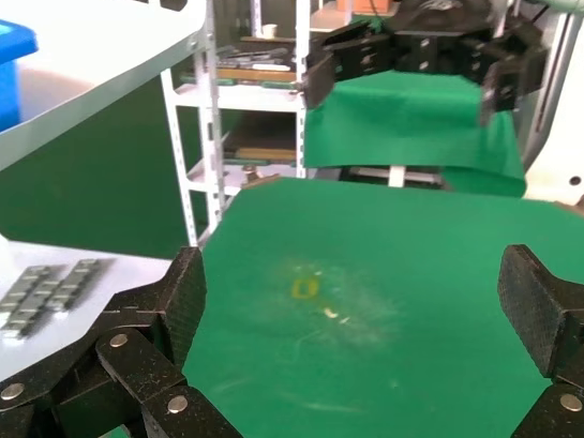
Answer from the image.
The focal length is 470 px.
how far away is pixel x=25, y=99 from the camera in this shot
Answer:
39.2 cm
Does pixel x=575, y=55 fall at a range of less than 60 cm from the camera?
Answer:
no
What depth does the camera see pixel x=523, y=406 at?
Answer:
42.3 cm
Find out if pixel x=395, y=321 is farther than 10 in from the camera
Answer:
yes
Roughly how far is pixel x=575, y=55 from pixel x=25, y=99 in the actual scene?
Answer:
151.9 cm
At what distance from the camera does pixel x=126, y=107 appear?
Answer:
290.6 cm
